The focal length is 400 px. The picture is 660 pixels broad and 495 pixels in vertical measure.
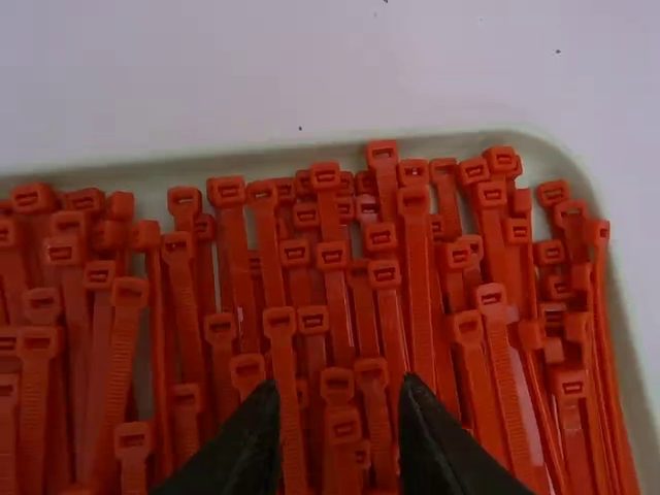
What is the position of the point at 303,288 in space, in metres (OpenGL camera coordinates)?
(-0.010, -0.011, -0.119)

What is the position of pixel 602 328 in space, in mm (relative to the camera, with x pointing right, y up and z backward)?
(82, -24, -124)

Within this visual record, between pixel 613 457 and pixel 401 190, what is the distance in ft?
0.336

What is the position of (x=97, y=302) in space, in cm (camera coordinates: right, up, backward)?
(-6.7, -1.4, -11.2)

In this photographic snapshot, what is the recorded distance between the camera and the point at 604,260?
0.419 feet

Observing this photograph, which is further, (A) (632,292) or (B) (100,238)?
(A) (632,292)

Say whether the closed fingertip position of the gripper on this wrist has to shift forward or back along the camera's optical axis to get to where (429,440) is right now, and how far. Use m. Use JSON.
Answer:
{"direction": "back", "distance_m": 0.024}

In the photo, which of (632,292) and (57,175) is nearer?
(57,175)

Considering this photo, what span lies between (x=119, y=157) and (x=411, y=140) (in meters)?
0.091

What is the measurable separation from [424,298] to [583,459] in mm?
67

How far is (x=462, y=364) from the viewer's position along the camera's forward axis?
11.5 centimetres

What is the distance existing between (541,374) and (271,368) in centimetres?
8.0

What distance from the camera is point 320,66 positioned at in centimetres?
14.6

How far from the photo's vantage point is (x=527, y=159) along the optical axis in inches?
5.51

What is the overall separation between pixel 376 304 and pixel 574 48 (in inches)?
5.30

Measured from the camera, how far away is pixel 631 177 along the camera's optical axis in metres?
0.152

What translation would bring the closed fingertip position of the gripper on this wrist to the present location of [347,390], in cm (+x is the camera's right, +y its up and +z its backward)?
(0.2, -0.4, -1.8)

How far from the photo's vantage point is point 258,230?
0.121 metres

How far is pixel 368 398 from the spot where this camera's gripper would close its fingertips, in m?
0.021

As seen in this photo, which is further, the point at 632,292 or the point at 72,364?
the point at 632,292

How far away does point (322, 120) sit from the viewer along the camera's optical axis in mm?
142

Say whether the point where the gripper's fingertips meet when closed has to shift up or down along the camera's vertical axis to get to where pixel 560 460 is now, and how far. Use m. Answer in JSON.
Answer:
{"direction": "down", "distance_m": 0.026}

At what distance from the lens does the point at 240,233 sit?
0.395 feet

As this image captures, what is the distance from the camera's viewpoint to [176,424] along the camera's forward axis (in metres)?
0.108
